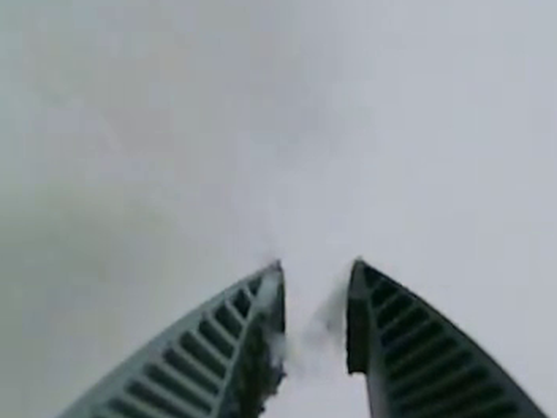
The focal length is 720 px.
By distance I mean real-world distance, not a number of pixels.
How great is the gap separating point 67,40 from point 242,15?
0.043m

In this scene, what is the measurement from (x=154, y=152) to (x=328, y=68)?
0.048 metres

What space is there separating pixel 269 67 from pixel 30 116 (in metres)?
0.060

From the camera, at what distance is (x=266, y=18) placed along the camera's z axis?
173mm

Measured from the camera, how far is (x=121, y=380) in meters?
0.101

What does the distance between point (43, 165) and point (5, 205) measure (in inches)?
0.53

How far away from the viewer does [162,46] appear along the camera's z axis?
17.5 cm

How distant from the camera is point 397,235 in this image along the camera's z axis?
177 millimetres

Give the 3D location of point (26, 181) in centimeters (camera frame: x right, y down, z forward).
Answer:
(-6.2, -0.7, 18.0)

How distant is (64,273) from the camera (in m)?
0.182

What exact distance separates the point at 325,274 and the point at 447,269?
1.18 inches

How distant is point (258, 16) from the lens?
173mm

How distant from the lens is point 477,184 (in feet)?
0.574

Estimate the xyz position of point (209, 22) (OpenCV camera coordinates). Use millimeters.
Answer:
(-17, -45, 174)

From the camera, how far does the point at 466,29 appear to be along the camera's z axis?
171 mm

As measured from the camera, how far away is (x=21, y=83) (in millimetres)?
177

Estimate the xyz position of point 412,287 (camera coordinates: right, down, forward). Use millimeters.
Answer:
(33, 19, 178)
